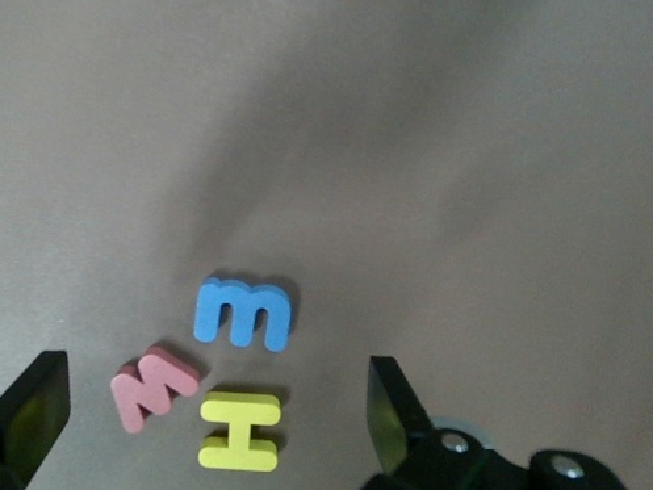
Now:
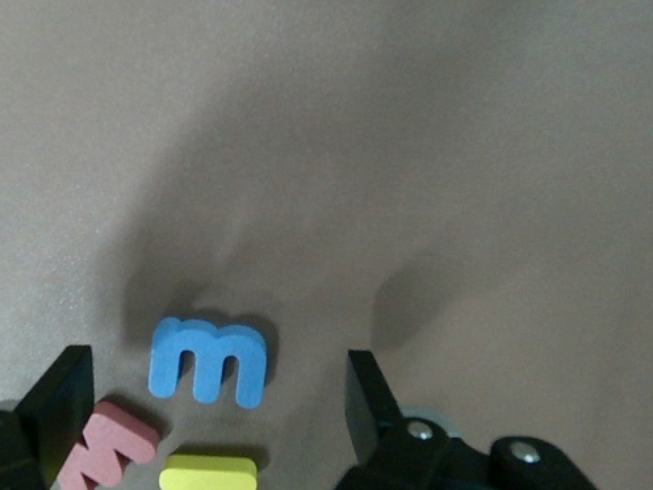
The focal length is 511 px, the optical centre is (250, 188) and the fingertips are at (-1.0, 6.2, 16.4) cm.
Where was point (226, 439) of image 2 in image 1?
[256, 378]
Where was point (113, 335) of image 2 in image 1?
[162, 292]
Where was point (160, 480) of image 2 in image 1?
[202, 409]
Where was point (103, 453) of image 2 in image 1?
[155, 387]
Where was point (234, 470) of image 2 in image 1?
[262, 403]
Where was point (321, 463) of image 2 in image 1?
[334, 400]
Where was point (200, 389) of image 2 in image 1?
[236, 335]
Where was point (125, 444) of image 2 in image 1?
[174, 380]
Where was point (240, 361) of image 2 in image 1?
[269, 314]
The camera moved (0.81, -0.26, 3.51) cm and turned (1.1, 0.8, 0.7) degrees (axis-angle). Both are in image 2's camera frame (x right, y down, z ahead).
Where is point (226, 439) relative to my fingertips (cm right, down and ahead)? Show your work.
In image 1: (256, 378)
Lens distortion: small
With the camera's turn undone = (256, 378) rotated by (-1.1, -0.8, -0.7) degrees = (251, 389)
Disparity in y = 389 − 439 = -50 px
Pixels from centre = 389 − 188 = 201 px
Depth = (focal length × move down − pixels from centre × move ahead) ÷ disparity = (511 × (-0.26) − 201 × 3.51) ÷ (-50) = (-132.86 − 705.51) ÷ (-50) = -838.37 ÷ (-50) = 16.8 cm
Right of the camera = (x − centre x) × depth ÷ focal length = (226 − 250) × 16.8 ÷ 511 = -0.8 cm
Down from the camera = (y − centre y) × depth ÷ focal length = (439 − 188) × 16.8 ÷ 511 = 8.3 cm
From the fingertips = (right, down, depth) − fingertips = (-0.8, 8.3, 16.8) − (-1.0, 6.2, 16.4) = (0.2, 2.1, 0.4) cm
If I closed now, would that point be between the fingertips? no
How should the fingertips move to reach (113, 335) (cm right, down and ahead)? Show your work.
In image 1: (162, 292)
Lens distortion: small
With the camera's turn undone = (162, 292) rotated by (-1.1, -0.8, -0.7) degrees = (156, 304)
Disparity in x = 156 − 113 = 43 px
Pixels from centre = 156 − 250 = -94 px
Depth = (focal length × move right − pixels from centre × move ahead) ÷ disparity = (511 × 0.81 − (-94) × 3.51) ÷ 43 = (413.91 − (-329.94)) ÷ 43 = 743.85 ÷ 43 = 17.3 cm
Right of the camera = (x − centre x) × depth ÷ focal length = (113 − 250) × 17.3 ÷ 511 = -4.6 cm
Down from the camera = (y − centre y) × depth ÷ focal length = (335 − 188) × 17.3 ÷ 511 = 5.0 cm
From the fingertips = (right, down, depth) − fingertips = (-4.6, 5.0, 17.3) − (-1.0, 6.2, 16.4) = (-3.6, -1.2, 0.9) cm
If I closed now, would that point be between the fingertips? maybe
